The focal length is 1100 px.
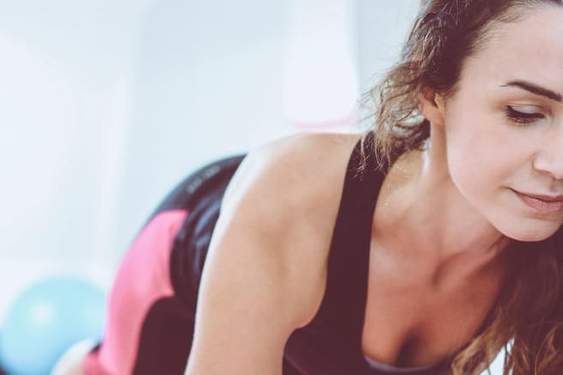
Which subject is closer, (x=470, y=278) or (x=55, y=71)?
(x=470, y=278)

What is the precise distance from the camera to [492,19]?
1.13 meters

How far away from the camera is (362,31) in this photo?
4.10m

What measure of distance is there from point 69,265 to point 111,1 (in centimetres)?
172

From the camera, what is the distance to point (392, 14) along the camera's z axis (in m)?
4.14

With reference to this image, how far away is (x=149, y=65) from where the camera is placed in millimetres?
6991

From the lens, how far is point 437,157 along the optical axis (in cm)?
128

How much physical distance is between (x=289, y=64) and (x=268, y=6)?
35 centimetres

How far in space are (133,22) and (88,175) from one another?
1.03m

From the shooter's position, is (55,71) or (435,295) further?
(55,71)

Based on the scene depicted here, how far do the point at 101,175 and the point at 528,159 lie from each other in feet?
20.9

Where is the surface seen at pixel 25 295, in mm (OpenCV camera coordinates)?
(-1386, 587, 5995)

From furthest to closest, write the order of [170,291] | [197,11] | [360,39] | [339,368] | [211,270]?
[197,11] → [360,39] → [170,291] → [339,368] → [211,270]

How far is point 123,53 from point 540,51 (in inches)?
243

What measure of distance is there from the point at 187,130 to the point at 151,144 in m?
0.30

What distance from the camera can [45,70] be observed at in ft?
22.9

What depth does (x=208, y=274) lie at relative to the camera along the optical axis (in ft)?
4.01

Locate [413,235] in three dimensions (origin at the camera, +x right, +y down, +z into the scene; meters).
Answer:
(0.16, 0.06, 1.32)

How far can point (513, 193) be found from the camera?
3.64 feet

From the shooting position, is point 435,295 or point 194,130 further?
point 194,130

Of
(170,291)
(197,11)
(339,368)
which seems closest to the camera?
(339,368)

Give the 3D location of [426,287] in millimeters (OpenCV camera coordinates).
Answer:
(183, 126, 1376)

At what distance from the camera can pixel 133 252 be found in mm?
1950
